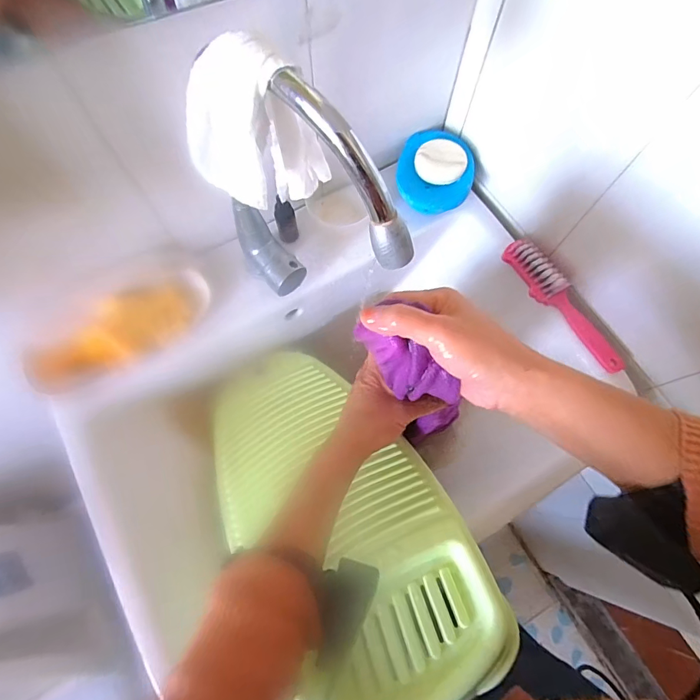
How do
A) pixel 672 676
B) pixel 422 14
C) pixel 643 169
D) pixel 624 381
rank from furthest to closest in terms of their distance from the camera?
pixel 672 676, pixel 624 381, pixel 422 14, pixel 643 169

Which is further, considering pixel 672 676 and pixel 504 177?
pixel 672 676

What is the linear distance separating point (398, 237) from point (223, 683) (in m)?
0.29

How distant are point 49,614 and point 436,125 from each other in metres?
1.16

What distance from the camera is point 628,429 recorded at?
0.888 ft

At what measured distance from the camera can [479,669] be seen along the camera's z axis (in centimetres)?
35.5

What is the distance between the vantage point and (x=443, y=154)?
0.55 metres

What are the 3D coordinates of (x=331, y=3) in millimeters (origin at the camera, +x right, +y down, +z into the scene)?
(-16, -298, 370)

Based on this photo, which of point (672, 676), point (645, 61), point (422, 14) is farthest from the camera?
point (672, 676)

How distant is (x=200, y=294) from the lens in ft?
1.69

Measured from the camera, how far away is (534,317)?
0.56 metres

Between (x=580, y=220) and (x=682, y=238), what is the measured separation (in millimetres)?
107

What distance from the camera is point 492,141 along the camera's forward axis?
0.53 metres

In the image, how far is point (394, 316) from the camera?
0.953 feet

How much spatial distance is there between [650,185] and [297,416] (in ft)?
1.41

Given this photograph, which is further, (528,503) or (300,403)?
(300,403)

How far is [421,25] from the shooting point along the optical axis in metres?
0.45

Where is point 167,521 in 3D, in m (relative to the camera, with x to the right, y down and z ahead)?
(-0.205, 0.192, 0.482)

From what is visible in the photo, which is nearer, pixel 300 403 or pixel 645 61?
pixel 645 61

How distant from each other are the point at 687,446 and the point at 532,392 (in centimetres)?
9.3

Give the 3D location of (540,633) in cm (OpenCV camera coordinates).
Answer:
(51.8, 77.4, 117.2)

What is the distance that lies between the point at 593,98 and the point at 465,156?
16.8 cm

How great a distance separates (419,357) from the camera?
309mm
